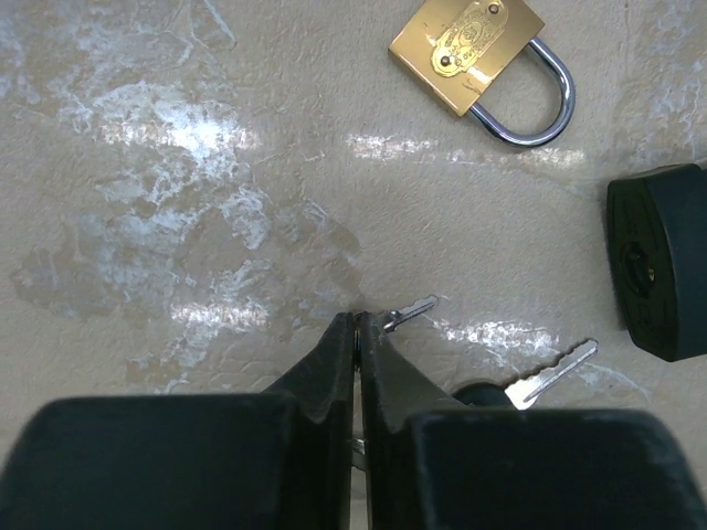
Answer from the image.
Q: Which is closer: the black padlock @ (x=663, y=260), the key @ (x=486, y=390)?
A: The black padlock.
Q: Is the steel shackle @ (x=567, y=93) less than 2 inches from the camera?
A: No.
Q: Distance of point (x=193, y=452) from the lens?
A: 1.2 inches.
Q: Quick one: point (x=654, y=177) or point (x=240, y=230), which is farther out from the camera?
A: Point (x=240, y=230).
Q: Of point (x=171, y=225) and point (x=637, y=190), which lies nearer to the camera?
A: Point (x=637, y=190).
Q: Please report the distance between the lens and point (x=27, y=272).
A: 6.2 inches.
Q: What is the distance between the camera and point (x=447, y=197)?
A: 5.8 inches.
